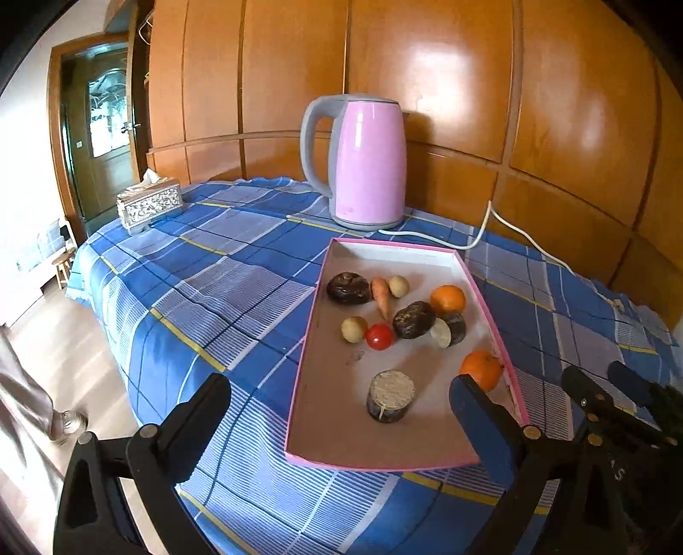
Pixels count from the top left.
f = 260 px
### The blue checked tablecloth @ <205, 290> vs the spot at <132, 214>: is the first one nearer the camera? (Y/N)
Y.

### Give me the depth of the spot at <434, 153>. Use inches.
Maybe 19.6 in.

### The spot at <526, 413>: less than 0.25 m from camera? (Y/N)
Y.

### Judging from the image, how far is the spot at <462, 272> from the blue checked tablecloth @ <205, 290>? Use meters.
Close to 0.349 m.

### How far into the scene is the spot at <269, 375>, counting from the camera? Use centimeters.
22.3 cm or so.

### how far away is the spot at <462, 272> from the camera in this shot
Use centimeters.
The spot at <462, 272> sits about 32.9 cm away.

